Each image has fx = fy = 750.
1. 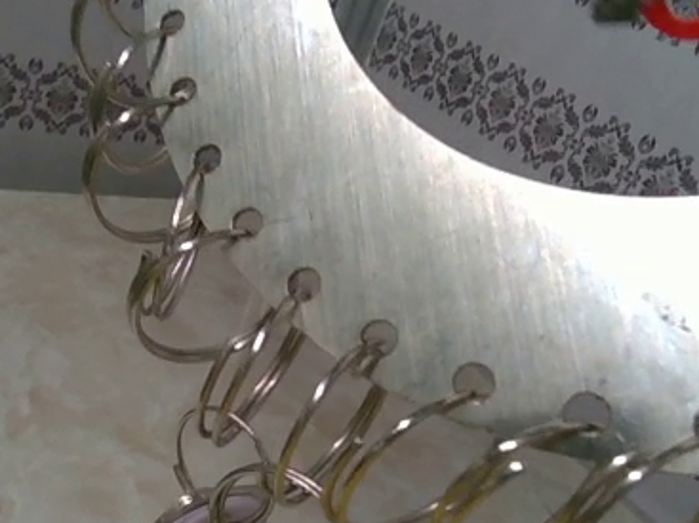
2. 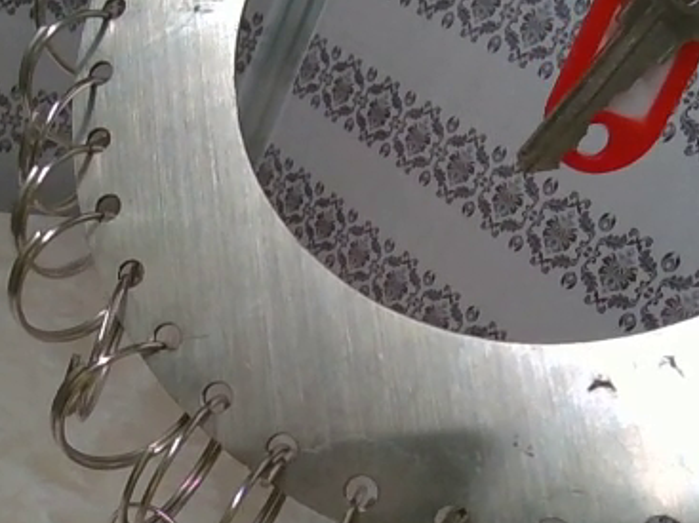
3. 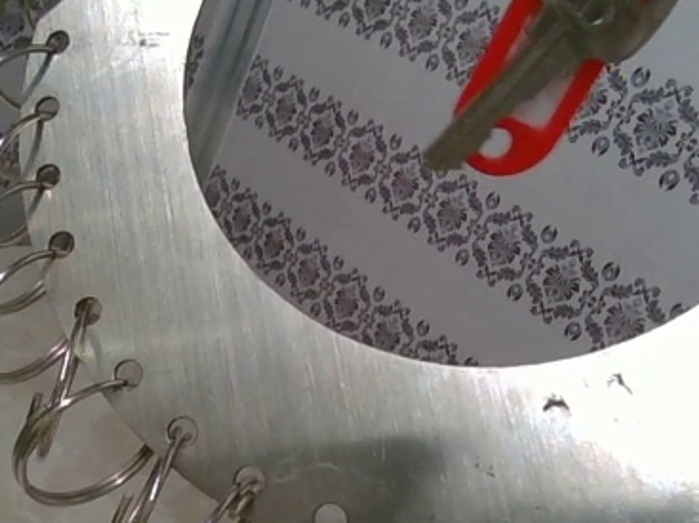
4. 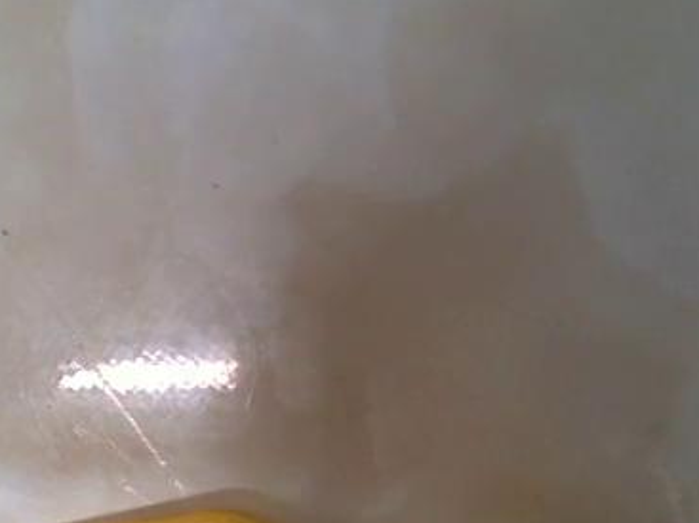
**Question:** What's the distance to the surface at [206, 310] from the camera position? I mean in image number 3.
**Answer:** about 4 inches

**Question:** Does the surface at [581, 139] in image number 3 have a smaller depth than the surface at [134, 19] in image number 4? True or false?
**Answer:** false

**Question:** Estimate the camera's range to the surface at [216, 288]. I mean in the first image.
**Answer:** about 26 inches

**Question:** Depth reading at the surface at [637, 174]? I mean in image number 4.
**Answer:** about 3 inches

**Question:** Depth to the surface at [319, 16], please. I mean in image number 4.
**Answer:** about 3 inches

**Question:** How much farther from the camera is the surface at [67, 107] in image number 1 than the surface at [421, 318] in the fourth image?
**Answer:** 25 inches

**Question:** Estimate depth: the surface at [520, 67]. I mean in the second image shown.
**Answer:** about 27 inches

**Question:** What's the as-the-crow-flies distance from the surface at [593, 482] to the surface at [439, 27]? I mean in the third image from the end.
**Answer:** about 28 inches

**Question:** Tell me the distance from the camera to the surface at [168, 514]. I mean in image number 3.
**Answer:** about 19 inches

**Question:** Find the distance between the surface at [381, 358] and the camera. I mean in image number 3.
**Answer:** about 4 inches

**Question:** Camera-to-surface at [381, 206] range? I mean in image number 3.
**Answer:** about 29 inches

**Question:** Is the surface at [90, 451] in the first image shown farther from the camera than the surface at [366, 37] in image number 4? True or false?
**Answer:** true

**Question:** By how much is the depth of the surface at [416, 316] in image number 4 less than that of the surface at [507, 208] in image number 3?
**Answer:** 23 inches

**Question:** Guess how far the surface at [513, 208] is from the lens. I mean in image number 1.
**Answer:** about 3 inches

